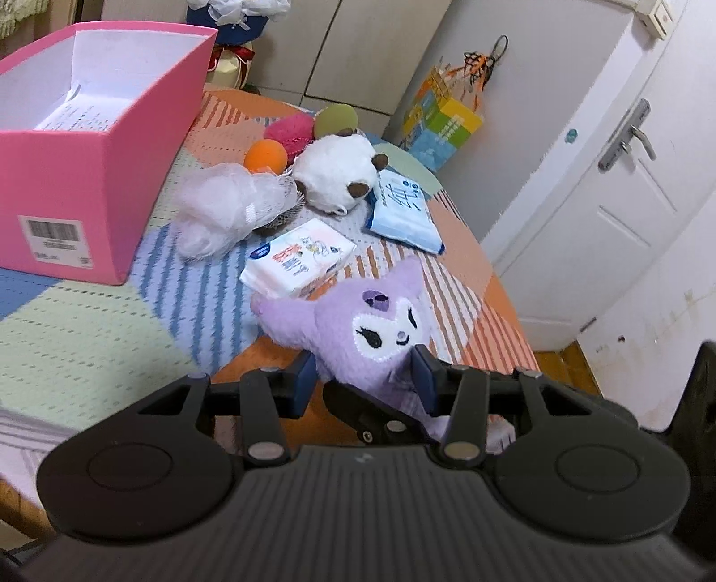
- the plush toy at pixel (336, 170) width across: 8.0 cm
